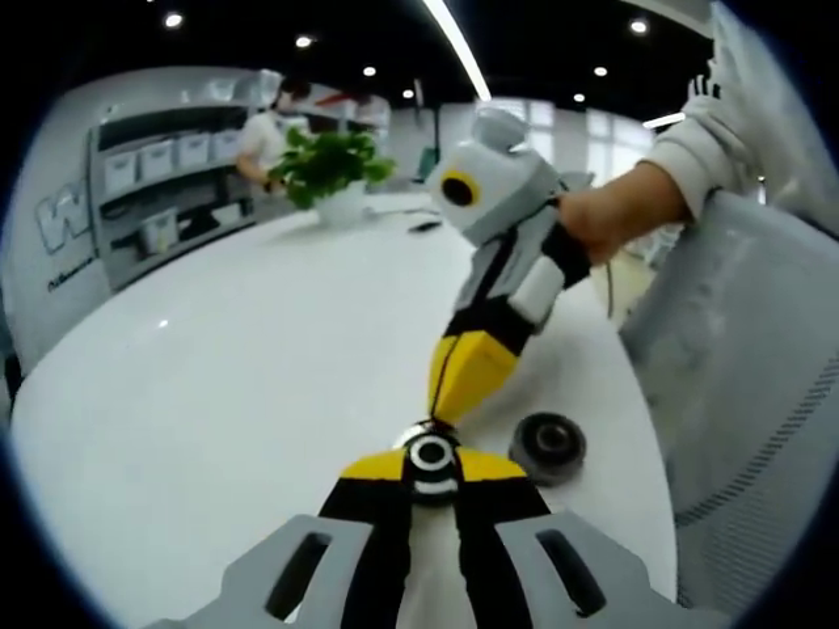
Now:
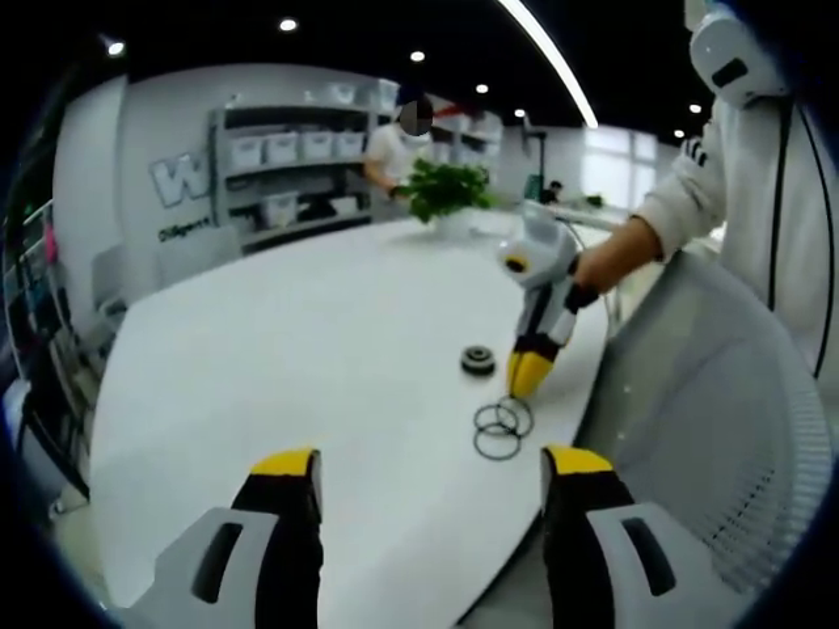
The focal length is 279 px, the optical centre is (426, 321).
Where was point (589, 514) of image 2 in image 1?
on the gripper
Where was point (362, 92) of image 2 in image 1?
[242, 86]
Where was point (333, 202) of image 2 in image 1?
[215, 213]
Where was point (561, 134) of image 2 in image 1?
[454, 108]
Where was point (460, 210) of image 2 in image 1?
[349, 186]
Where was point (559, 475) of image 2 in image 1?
on the gripper
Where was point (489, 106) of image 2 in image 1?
[376, 90]
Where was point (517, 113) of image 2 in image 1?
[405, 94]
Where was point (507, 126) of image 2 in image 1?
[396, 109]
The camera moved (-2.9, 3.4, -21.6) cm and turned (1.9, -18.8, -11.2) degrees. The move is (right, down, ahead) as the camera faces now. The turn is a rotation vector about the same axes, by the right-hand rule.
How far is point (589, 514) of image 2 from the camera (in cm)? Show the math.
In image 1: it moves with the camera, so can't triangulate
Depth ≈ 5.6 cm
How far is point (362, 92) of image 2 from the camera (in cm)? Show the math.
In image 1: (242, 86)
Lens distortion: too large to triangulate
Depth ≈ 206.5 cm
